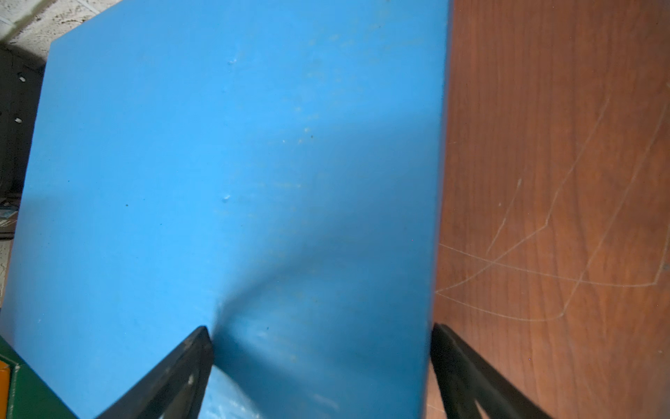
How far left/right must the TCP travel to sit in line with the blue lid at 236,163?
left by 3.9 centimetres
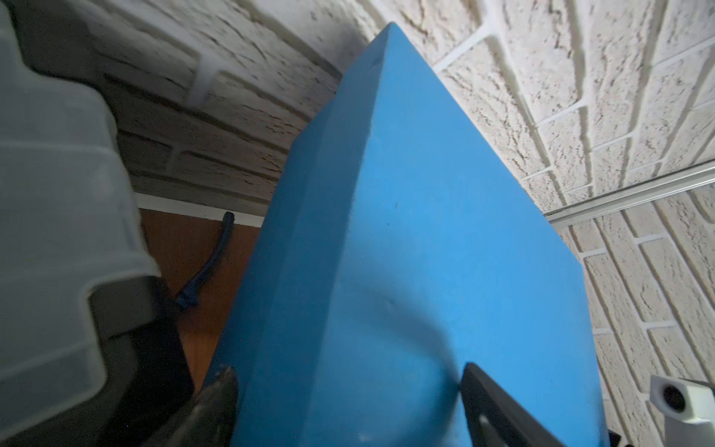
How far left/right must the TCP travel to sit in line with the blue shoebox at 406,251?
right by 2.0 centimetres
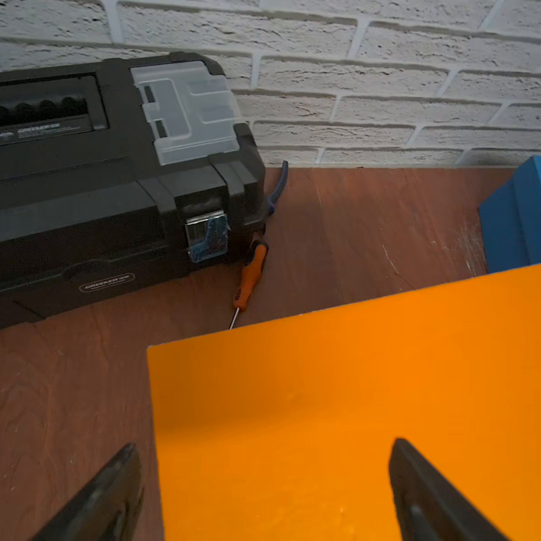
How far left/right must the TCP travel to sit in line with the black toolbox at 39,197?
left by 19.4 centimetres
